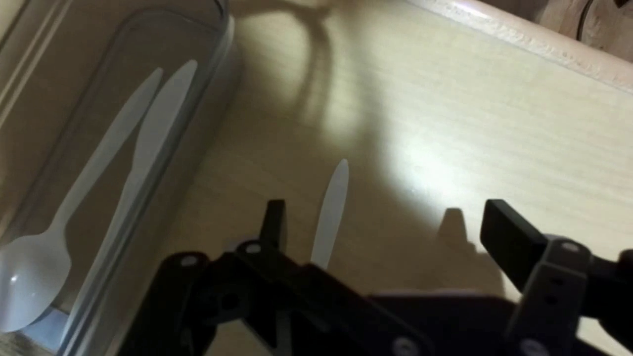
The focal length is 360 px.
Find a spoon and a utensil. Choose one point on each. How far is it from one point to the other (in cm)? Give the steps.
Spoon: at (33, 257), depth ≈ 18.0 cm
Utensil: at (163, 110), depth ≈ 19.3 cm
Offset in the image plane ≈ 9.6 cm
Depth offset = 19.3 - 18.0 = 1.3 cm
Straight-line distance = √(offset in the image plane² + depth offset²) = √(9.6² + 1.3²) = 9.7 cm
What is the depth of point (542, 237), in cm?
12.7
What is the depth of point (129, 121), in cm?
19.5
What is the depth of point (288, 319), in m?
0.096
